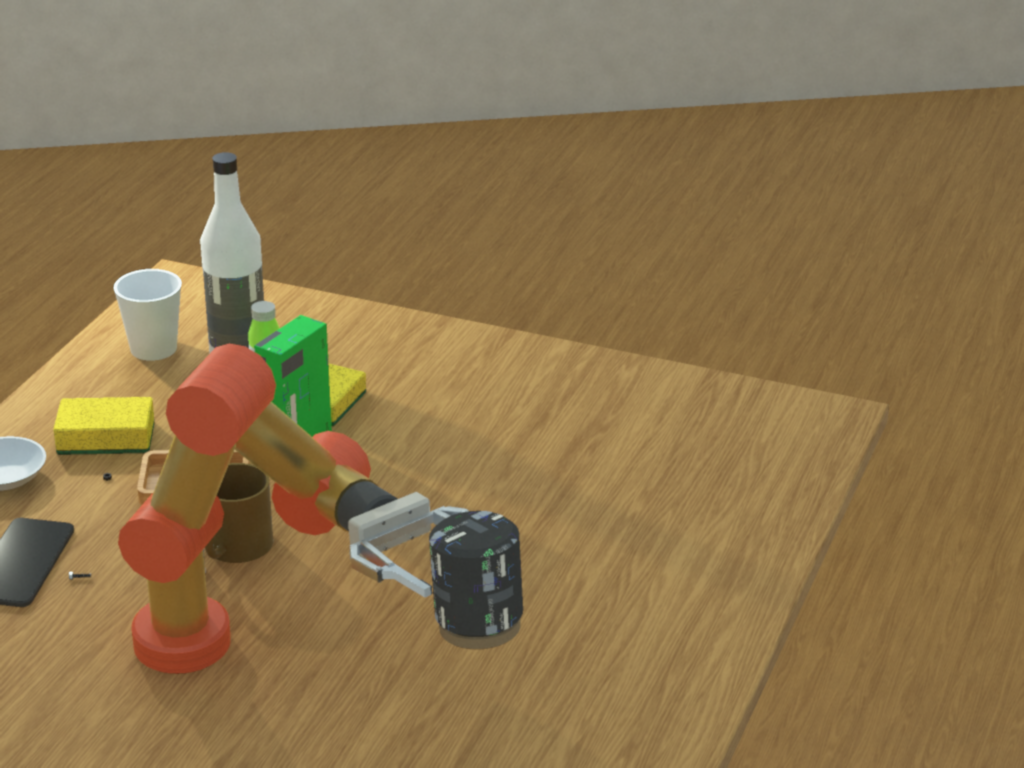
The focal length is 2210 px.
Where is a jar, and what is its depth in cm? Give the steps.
Pixel: (476, 579)
Opposite edges: (472, 511), (480, 649)
Size in pixels = sqrt((480 - 472)^2 + (649 - 511)^2) = 138 px
Actual size: about 13.8 cm
Distance from the camera = focal length * actual size / size in pixels = 2210 * 13.8 / 138 = 221.0 cm
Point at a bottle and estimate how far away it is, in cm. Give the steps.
Pixel: (230, 260)
Opposite edges: (202, 254), (260, 249)
Size in pixels = sqrt((260 - 202)^2 + (254 - 249)^2) = 58 px
Actual size: about 7.3 cm
Distance from the camera = focal length * actual size / size in pixels = 2210 * 7.3 / 58 = 278.2 cm
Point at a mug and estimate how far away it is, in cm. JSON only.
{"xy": [243, 516], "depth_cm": 251.3}
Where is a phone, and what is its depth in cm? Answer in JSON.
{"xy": [29, 557], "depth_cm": 253.9}
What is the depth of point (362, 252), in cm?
495.3
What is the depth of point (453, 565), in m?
2.162
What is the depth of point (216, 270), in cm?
281.1
